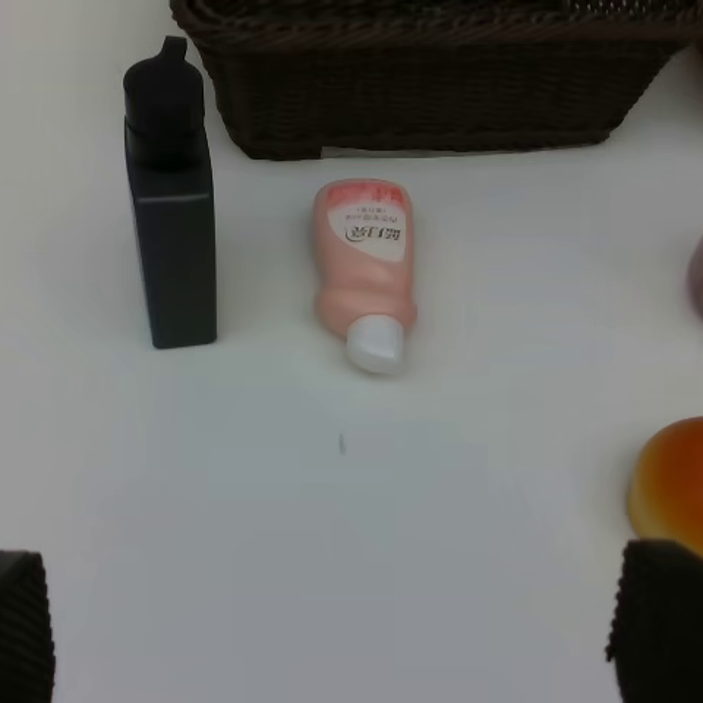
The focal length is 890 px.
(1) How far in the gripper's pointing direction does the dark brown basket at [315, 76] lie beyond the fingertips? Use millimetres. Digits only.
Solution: 393
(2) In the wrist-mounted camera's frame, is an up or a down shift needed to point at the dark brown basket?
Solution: up
